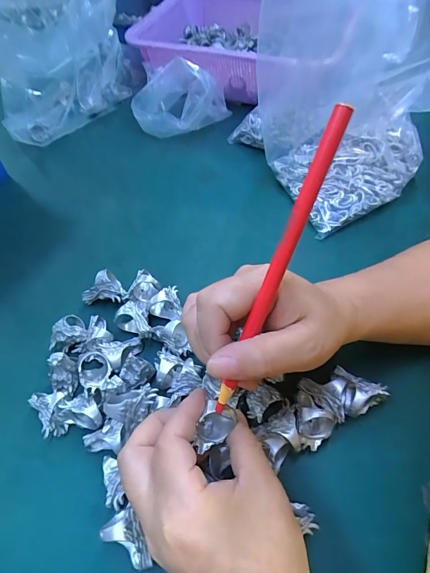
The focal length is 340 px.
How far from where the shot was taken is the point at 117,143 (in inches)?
18.93

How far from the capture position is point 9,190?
17.25 inches

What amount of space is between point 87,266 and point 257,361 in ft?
0.835

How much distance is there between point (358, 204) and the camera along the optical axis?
0.363 m

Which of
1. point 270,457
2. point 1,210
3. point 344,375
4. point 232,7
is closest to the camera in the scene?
point 270,457

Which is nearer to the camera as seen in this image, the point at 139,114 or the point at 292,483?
the point at 292,483

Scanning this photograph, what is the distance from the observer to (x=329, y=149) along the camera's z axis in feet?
0.509

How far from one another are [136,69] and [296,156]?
1.104ft

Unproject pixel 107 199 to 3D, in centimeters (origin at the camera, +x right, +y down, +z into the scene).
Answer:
(-13.4, -10.9, 42.5)

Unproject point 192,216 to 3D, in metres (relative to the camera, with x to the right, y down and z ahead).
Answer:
(-0.027, -0.083, 0.399)

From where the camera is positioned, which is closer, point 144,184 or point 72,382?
point 72,382

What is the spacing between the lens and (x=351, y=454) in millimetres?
246

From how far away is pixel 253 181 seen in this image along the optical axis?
423 millimetres

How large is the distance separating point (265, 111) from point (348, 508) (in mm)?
420

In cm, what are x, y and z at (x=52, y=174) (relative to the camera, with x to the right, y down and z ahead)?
(-21.9, -15.1, 45.9)

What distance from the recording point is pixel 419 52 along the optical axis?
0.286 m

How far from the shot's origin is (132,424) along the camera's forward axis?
236 mm

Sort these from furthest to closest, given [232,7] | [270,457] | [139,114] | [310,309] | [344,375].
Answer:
1. [232,7]
2. [139,114]
3. [344,375]
4. [270,457]
5. [310,309]

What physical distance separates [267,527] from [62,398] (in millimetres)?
177

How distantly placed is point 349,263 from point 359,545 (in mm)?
230

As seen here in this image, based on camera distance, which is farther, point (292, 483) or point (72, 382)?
point (72, 382)

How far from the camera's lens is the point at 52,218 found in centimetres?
41.3

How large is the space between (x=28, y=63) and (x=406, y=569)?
68.1cm
